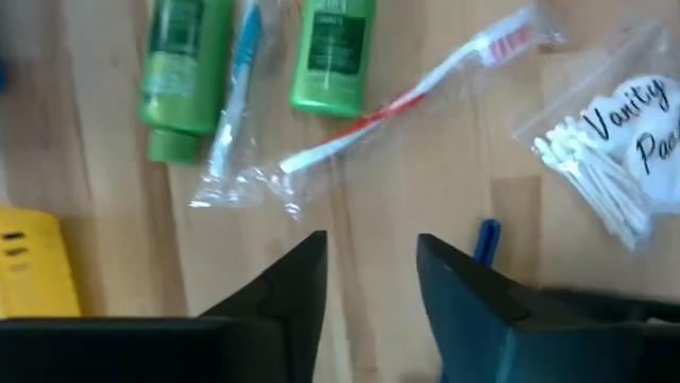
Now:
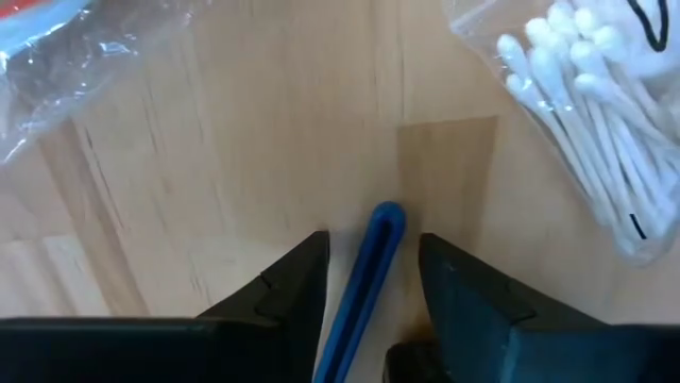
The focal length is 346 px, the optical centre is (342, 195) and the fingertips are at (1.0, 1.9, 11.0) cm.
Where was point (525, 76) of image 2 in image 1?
[550, 155]
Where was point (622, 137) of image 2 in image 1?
[605, 181]
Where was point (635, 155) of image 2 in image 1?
[616, 191]
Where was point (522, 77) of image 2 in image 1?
[549, 155]
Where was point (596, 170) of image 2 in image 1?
[598, 200]
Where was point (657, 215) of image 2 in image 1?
[637, 220]
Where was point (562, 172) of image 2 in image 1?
[582, 205]
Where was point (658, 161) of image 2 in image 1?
[631, 194]
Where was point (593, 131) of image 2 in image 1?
[590, 179]
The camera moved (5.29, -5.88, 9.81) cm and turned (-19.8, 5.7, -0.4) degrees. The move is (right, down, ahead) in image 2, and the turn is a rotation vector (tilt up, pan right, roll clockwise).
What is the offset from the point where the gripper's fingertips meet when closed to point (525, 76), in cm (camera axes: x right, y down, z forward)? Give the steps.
In image 1: (550, 155)
Lens distortion: small
With the camera's turn undone = (550, 155) rotated by (19.8, -5.7, 0.4) degrees = (525, 31)
Shift in y = 31 - 76 = -45 px
Pixels from centre = 31 - 195 = -164 px
Depth = (focal length · move down - pixels from centre · move ahead) / shift = (346 · (-5.88) - (-164) · 9.81) / (-45) = (-2034.48 - (-1608.84)) / (-45) = -425.64 / (-45) = 9.5 cm
Right of the camera = (x - centre x) · depth / focal length = (525 - 342) · 9.5 / 346 = 5.0 cm
Down from the camera = (y - centre y) · depth / focal length = (76 - 195) · 9.5 / 346 = -3.3 cm
From the fingertips = (right, down, depth) - fingertips = (5.0, -3.3, 9.5) - (1.0, 1.9, 11.0) = (4.0, -5.2, -1.5) cm
Is that point where the fingertips would close? no
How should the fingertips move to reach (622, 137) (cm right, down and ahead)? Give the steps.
In image 1: (605, 181)
Lens distortion: small
With the camera's turn undone = (605, 181) rotated by (19.8, -5.7, 0.4) degrees = (571, 62)
Shift in y = 62 - 137 = -75 px
Pixels from centre = 62 - 195 = -133 px
Depth = (focal length · move down - pixels from centre · move ahead) / shift = (346 · (-5.88) - (-133) · 9.81) / (-75) = (-2034.48 - (-1304.73)) / (-75) = -729.75 / (-75) = 9.7 cm
Right of the camera = (x - centre x) · depth / focal length = (622 - 342) · 9.7 / 346 = 7.8 cm
Down from the camera = (y - centre y) · depth / focal length = (137 - 195) · 9.7 / 346 = -1.6 cm
From the fingertips = (right, down, depth) - fingertips = (7.8, -1.6, 9.7) - (1.0, 1.9, 11.0) = (6.8, -3.5, -1.3) cm
Is that point where the fingertips would close? no
